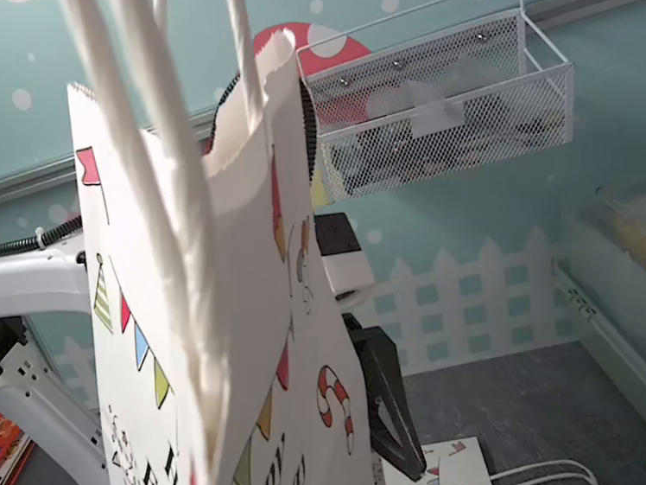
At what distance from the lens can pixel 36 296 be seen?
45.9 centimetres

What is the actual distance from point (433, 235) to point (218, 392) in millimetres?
780

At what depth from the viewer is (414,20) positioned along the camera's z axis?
2.392 ft

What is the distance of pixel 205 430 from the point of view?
91mm

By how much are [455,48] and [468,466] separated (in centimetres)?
45.3

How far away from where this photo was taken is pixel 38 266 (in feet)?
1.473

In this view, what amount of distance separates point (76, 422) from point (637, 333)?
23.53 inches

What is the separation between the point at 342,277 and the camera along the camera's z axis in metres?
0.316

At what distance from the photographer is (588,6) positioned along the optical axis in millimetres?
729

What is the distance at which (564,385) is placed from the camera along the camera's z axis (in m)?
0.814

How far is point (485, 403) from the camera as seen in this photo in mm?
816

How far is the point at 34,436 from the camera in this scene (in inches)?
21.68

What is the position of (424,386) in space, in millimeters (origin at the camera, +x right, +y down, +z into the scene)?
(133, 190, 863)

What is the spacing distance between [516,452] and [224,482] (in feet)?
2.357

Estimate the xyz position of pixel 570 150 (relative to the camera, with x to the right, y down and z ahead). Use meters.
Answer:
(0.297, -0.106, 0.815)

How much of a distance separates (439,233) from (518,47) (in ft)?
0.805

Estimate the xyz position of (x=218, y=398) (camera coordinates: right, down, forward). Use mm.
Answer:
(-18, 24, 93)
